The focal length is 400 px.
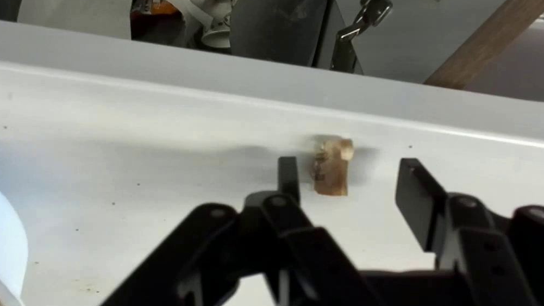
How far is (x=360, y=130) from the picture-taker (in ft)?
0.567

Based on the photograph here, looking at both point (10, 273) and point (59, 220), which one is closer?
point (10, 273)

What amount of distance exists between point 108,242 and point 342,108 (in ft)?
0.479

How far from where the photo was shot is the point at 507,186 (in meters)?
0.191

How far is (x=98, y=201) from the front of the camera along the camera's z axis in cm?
20.1

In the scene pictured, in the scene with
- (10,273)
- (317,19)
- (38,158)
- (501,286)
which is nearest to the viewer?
(501,286)

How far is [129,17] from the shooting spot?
61.8 cm

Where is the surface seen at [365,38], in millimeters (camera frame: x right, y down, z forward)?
(70, -86, 296)

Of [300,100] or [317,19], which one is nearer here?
[300,100]

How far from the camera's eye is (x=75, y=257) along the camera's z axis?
228mm

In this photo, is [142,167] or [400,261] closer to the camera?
[142,167]

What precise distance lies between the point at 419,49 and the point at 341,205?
0.101 metres

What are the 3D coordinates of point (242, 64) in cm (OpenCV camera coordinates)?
(-1.4, -4.2, 18.8)

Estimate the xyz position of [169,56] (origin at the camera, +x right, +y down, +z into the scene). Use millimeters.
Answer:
(-47, -44, 182)

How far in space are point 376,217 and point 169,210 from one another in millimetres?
106

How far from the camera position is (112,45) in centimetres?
18.1

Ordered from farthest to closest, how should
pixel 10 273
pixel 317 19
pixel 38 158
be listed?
1. pixel 317 19
2. pixel 38 158
3. pixel 10 273

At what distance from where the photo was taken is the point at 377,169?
0.186 meters

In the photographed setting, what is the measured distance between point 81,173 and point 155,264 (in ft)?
0.371

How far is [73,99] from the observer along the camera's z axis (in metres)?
0.165

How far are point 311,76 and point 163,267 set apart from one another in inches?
4.79

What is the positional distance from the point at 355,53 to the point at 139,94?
0.639 ft

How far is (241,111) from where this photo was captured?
0.168 metres
